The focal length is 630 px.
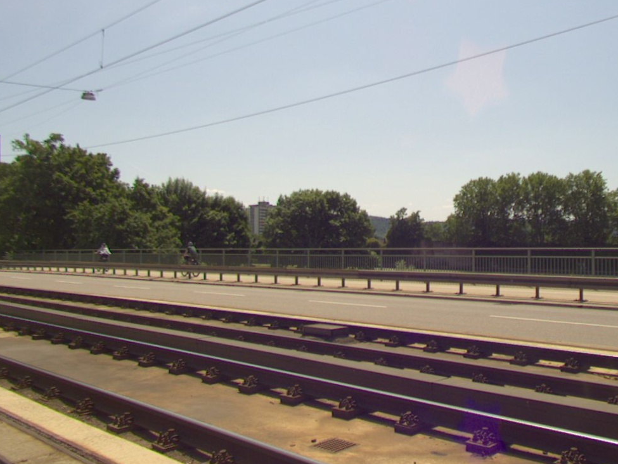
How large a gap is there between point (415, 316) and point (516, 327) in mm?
3067

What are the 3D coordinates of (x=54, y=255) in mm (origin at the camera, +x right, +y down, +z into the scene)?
(-22884, 2090, 62359)

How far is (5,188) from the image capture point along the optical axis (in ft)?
206

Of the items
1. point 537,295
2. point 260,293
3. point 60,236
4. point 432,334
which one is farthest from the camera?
point 60,236

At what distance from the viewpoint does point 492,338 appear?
1086cm

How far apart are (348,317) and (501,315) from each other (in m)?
3.84

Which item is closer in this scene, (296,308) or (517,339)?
(517,339)

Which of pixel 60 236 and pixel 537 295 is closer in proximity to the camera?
pixel 537 295

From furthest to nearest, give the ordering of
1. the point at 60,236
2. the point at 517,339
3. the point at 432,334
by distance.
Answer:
the point at 60,236 > the point at 432,334 > the point at 517,339

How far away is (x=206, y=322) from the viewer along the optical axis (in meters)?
12.8

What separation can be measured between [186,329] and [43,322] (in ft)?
8.59

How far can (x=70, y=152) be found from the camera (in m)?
62.6

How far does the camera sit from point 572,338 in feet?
34.5

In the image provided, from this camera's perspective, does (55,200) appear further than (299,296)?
Yes

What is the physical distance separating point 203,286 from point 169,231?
32.6 m

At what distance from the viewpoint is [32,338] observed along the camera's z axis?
435 inches

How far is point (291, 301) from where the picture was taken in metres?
21.6

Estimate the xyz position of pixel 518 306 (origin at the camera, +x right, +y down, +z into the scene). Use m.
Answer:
(5.89, 2.04, 17.14)

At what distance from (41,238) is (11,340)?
204ft

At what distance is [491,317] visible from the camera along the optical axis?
1496 cm

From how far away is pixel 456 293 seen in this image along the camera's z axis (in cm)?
2222

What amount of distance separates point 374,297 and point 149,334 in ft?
37.0

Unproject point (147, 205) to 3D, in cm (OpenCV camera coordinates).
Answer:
(-1439, -227, 6064)
